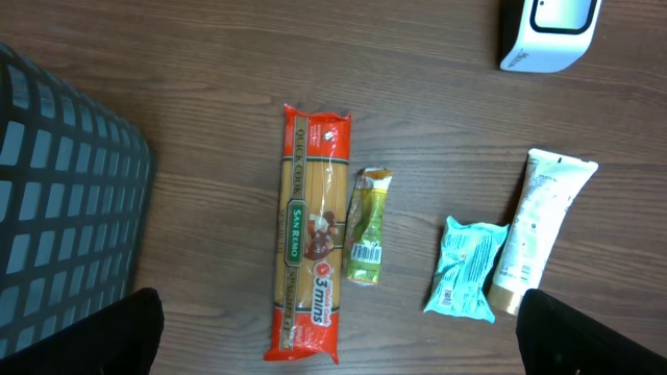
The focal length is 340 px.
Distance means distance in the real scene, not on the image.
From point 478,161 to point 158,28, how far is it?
463 mm

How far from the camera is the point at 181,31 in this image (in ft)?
1.47

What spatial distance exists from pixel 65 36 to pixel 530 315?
1.946 ft

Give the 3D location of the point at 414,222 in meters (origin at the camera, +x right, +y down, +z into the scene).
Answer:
(0.103, 0.044, 0.445)

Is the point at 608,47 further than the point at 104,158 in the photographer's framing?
Yes

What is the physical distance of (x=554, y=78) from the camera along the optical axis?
0.46 m

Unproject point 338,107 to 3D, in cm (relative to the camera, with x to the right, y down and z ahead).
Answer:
(0.3, -10.7, 44.9)

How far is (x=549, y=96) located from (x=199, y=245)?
1.668 ft

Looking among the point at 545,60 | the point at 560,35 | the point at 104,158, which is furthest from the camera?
the point at 545,60

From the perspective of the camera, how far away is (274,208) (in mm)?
440

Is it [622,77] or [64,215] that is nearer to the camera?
[64,215]

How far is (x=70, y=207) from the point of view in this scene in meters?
0.28

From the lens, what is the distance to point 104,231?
342mm

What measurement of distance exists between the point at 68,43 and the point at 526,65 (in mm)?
605

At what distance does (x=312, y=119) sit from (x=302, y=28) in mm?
136

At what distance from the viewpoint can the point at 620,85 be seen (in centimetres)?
46.0

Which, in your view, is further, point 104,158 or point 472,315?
point 472,315

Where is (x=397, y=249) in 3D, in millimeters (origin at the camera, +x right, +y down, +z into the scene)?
(80, 79, 442)

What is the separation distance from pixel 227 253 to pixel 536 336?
1.313 feet

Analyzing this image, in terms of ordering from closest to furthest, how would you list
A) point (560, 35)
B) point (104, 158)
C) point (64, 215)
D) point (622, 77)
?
point (64, 215) → point (104, 158) → point (560, 35) → point (622, 77)

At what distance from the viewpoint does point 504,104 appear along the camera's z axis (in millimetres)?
455

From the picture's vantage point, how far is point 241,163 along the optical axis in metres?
0.44

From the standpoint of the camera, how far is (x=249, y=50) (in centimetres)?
45.0
